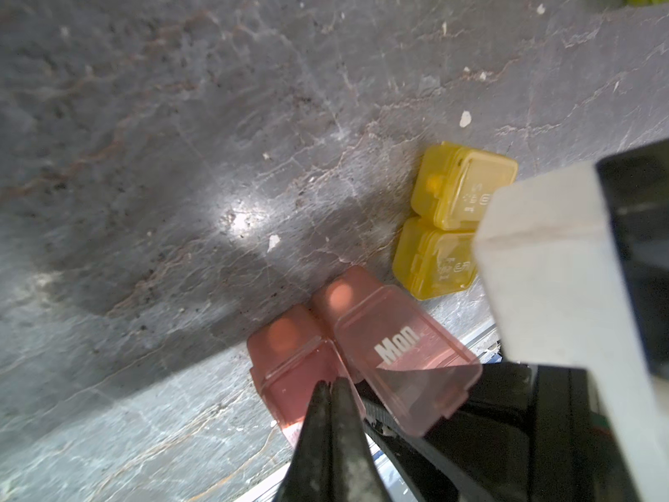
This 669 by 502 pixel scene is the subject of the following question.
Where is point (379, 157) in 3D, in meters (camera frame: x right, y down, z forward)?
(0.017, -0.033, 0.106)

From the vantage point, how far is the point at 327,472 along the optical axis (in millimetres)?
64

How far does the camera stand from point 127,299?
0.079 meters

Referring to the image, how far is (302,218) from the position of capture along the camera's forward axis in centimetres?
9.9

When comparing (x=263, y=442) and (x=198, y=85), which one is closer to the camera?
(x=198, y=85)

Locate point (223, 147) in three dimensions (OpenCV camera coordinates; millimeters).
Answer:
(-31, -27, 76)

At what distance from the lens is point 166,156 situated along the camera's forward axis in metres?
0.069

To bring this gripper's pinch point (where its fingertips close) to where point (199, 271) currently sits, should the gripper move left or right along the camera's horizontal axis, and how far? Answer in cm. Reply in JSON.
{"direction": "left", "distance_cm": 4.1}

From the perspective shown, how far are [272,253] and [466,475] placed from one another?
0.281ft

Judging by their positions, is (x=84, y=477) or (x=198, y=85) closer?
(x=198, y=85)

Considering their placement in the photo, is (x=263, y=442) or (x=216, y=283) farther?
(x=263, y=442)

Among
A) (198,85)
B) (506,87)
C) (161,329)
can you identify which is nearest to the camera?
(198,85)

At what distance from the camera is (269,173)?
0.085m

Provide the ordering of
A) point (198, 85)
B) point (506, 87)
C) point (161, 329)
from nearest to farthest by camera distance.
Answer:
1. point (198, 85)
2. point (161, 329)
3. point (506, 87)

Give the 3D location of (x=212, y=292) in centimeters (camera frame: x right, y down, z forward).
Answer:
(-4.0, 1.2, 9.1)

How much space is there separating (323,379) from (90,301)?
0.069 m

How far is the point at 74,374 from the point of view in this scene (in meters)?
0.079

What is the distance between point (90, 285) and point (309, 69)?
0.264 feet

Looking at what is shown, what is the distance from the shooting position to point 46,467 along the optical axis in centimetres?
8.6

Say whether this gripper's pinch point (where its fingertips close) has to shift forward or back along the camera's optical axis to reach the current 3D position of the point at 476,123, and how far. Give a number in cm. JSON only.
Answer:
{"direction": "forward", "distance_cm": 3.0}

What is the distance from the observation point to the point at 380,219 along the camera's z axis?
11.9 cm

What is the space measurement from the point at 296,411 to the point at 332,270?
49 millimetres

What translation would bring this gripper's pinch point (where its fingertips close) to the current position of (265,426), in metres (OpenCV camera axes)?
(-0.031, 0.030, 0.037)

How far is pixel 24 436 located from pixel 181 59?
0.344ft

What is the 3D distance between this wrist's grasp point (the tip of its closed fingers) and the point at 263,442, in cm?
6.6

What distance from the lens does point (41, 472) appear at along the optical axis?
8.6 cm

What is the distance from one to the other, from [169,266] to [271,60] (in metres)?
0.061
